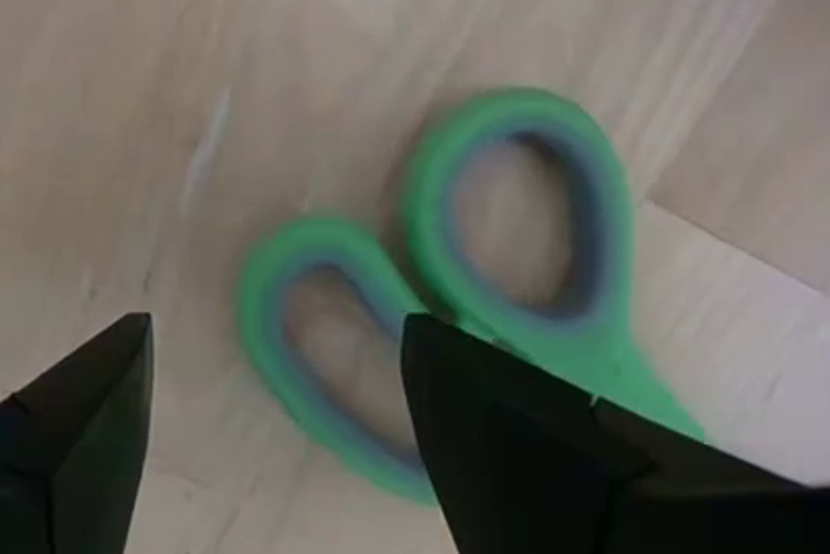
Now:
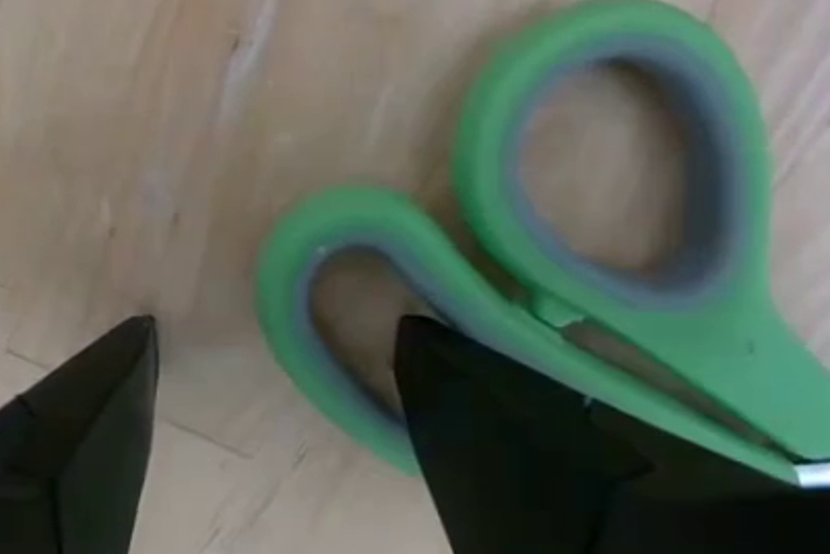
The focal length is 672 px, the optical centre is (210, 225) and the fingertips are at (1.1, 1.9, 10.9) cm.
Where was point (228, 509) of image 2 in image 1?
[194, 535]
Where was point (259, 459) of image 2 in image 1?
[219, 489]
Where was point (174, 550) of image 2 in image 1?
out of view
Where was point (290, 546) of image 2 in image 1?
out of view
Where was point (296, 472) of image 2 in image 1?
[251, 500]
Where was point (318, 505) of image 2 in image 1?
[273, 530]
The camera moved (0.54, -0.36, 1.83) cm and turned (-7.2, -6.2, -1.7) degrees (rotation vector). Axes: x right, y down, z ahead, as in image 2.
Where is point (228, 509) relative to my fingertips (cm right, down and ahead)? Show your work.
Same point in image 1: (194, 535)
Lens distortion: small
Without the rotation = (194, 535) rotated by (7.2, 6.2, 1.7) degrees = (258, 439)
Disparity in y = 439 - 509 = -70 px
Pixels from centre = 439 - 225 = 214 px
Depth = (focal length * move down - pixels from centre * move ahead) / disparity = (672 * (-0.36) - 214 * 1.83) / (-70) = (-241.92 - 391.62) / (-70) = -633.54 / (-70) = 9.1 cm
Right of the camera = (x - centre x) * depth / focal length = (228 - 210) * 9.1 / 672 = 0.2 cm
Down from the camera = (y - centre y) * depth / focal length = (509 - 225) * 9.1 / 672 = 3.8 cm
Offset = (right, down, depth) - fingertips = (0.2, 3.8, 9.1) - (1.1, 1.9, 10.9) = (-0.9, 1.9, -1.8) cm
Between the fingers? maybe
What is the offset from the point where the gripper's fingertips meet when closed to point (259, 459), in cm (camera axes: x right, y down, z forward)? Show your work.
Same point in image 1: (219, 489)
Lens distortion: small
Without the rotation = (219, 489) rotated by (7.2, 6.2, 1.7) degrees = (284, 398)
Disparity in y = 398 - 459 = -61 px
Pixels from centre = 398 - 225 = 173 px
Depth = (focal length * move down - pixels from centre * move ahead) / disparity = (672 * (-0.36) - 173 * 1.83) / (-61) = (-241.92 - 316.59) / (-61) = -558.51 / (-61) = 9.2 cm
Right of the camera = (x - centre x) * depth / focal length = (259 - 210) * 9.2 / 672 = 0.7 cm
Down from the camera = (y - centre y) * depth / focal length = (459 - 225) * 9.2 / 672 = 3.2 cm
Offset = (right, down, depth) - fingertips = (0.7, 3.2, 9.2) - (1.1, 1.9, 10.9) = (-0.4, 1.3, -1.7) cm
Between the fingers? yes
